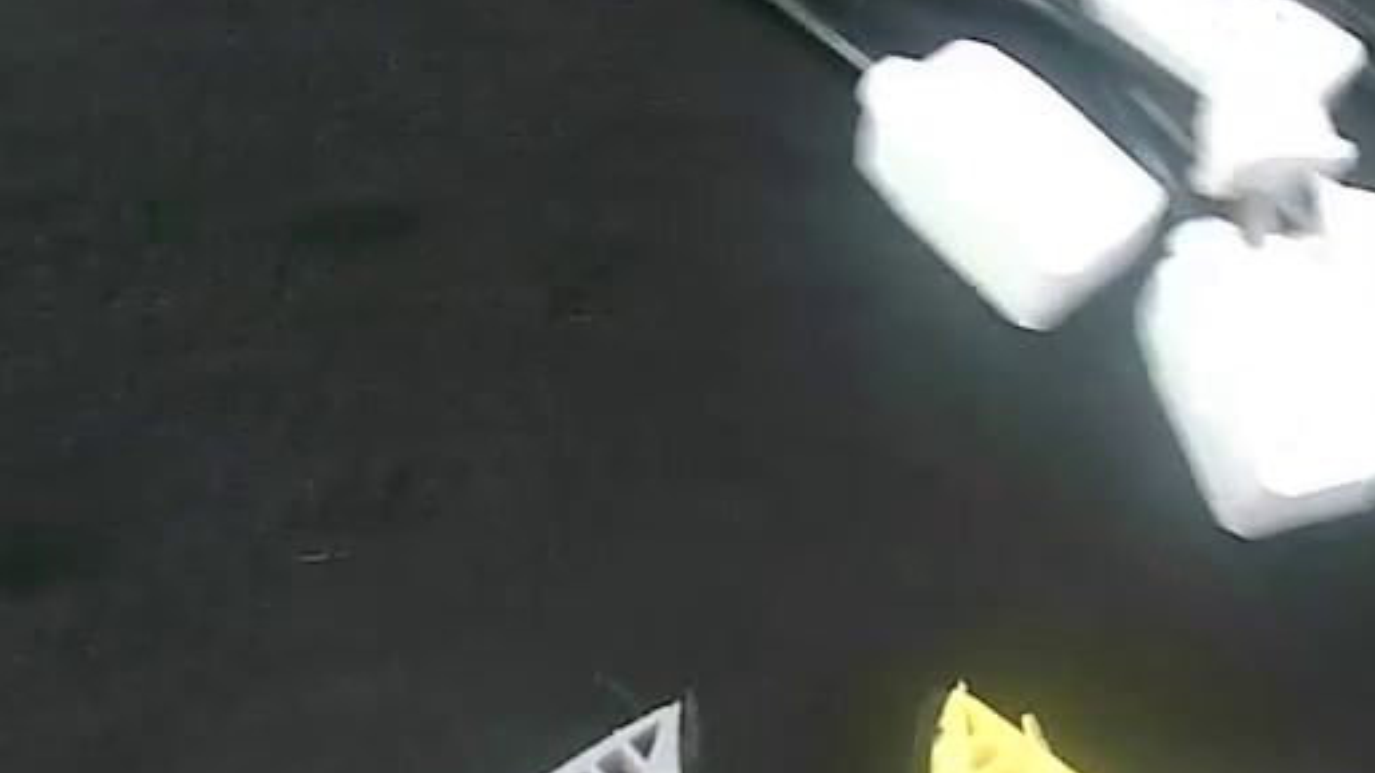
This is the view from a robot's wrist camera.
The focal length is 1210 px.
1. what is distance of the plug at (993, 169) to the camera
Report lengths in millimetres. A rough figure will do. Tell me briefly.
The range from the camera to the plug at (993, 169) is 216 millimeters.
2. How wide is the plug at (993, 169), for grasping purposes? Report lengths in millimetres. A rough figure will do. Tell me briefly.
Side to side, the width of the plug at (993, 169) is about 35 millimeters.
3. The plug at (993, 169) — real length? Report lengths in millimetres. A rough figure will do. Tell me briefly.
In the real world, the longest dimension of the plug at (993, 169) is about 59 millimeters.
